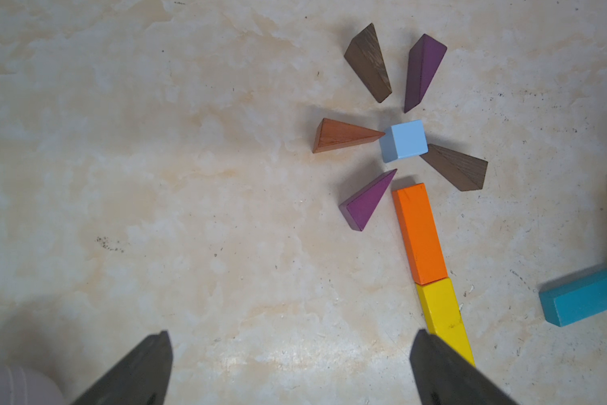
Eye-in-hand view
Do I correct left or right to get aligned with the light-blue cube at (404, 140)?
Right
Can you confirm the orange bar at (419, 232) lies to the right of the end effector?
Yep
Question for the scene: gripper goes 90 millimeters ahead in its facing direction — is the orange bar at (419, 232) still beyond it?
Yep
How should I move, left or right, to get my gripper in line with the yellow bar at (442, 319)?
Right
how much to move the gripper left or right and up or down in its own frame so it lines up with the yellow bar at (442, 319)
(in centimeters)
15.1 centimeters to the right, 13.2 centimeters down
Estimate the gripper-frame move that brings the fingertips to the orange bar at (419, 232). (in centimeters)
13.0 centimeters to the right, 6.3 centimeters down, 15.2 centimeters forward
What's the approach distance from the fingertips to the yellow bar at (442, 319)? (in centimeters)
11.6 centimeters
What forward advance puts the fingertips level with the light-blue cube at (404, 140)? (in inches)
6.9 inches
